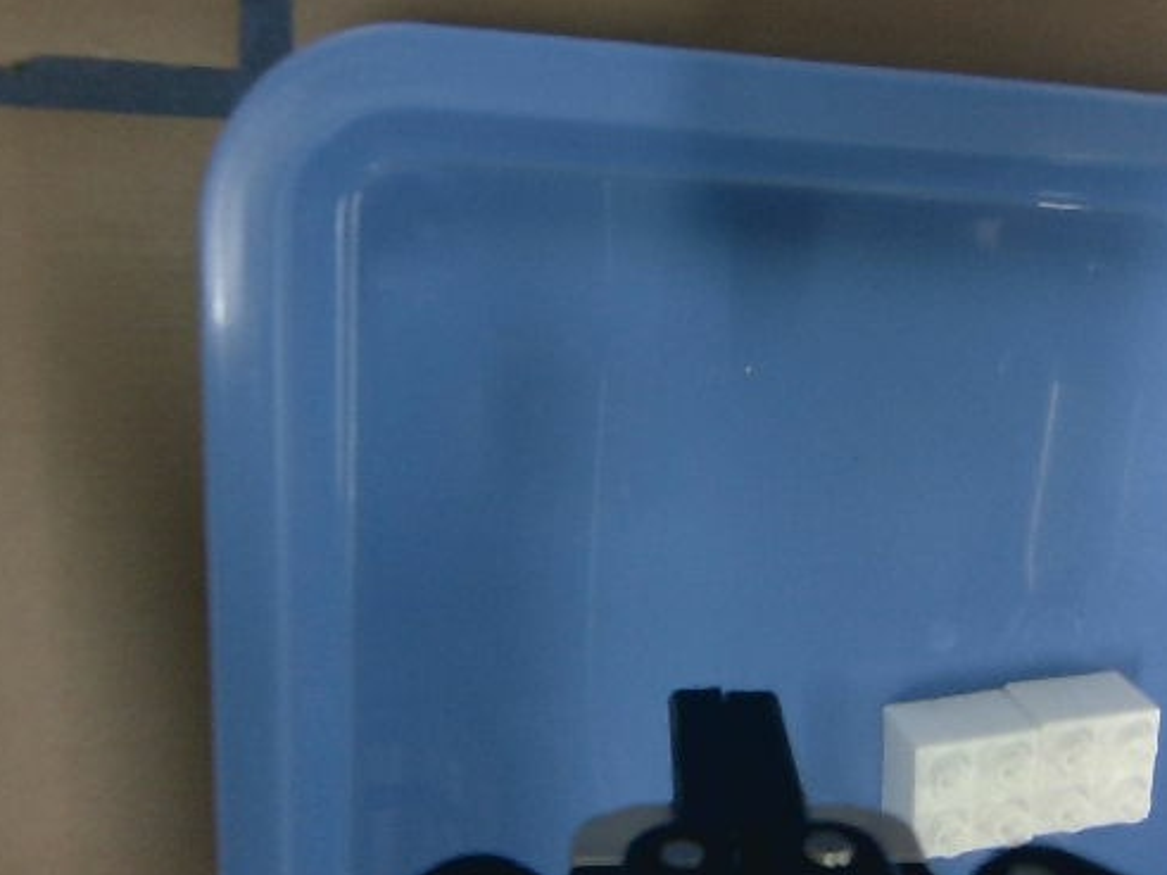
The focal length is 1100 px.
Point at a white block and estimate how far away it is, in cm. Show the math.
Pixel: (1096, 724)
Opposite edges: (1079, 677), (1097, 823)
Apparent span = sqrt((1097 - 1079)**2 + (823 - 677)**2) = 147 px
Actual span ~ 3.5 cm
Depth = focal length * actual span / apparent span = 1100 * 3.5 / 147 = 26.2 cm
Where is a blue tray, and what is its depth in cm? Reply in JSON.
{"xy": [642, 372], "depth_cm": 24.4}
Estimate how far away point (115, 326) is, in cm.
22.2
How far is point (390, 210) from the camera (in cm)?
22.4
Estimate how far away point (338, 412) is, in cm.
22.5
